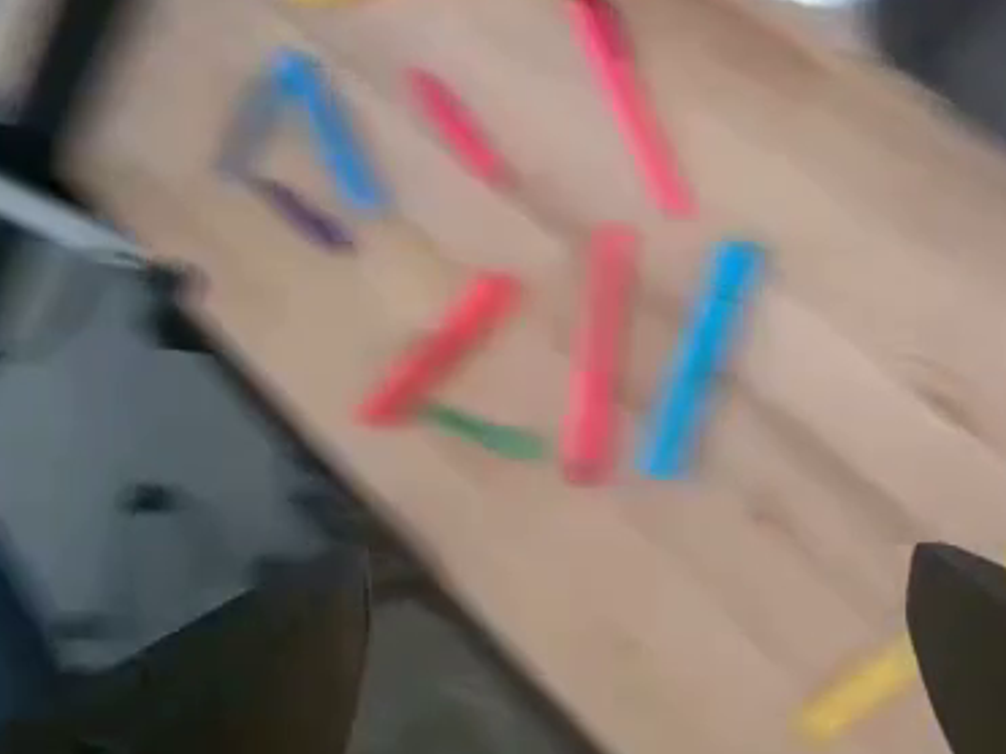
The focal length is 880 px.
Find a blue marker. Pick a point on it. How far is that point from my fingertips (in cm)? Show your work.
Where the fingertips would meet: pixel (646, 583), depth ≈ 10.9 cm
Blue marker: pixel (736, 267), depth ≈ 42.3 cm
Forward = object depth - fingertip depth = 42.3 - 10.9 = 31.4 cm
Right of the fingertips ≈ 7.4 cm
Down from the fingertips ≈ -9.9 cm
Straight-line distance = sqrt(forward^2 + right^2 + down^2) = sqrt(31.4^2 + 7.4^2 + (-9.9)^2) = 33.7 cm
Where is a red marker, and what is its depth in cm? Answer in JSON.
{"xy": [435, 356], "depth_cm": 49.8}
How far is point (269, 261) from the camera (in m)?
0.578
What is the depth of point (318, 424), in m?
0.560
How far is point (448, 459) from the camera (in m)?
0.511
